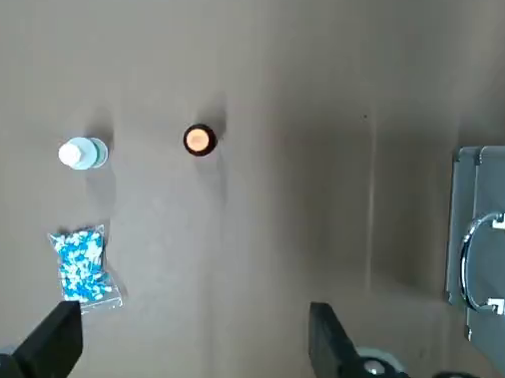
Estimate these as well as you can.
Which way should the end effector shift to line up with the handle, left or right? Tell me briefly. That's right.
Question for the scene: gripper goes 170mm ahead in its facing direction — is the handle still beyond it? Yes.
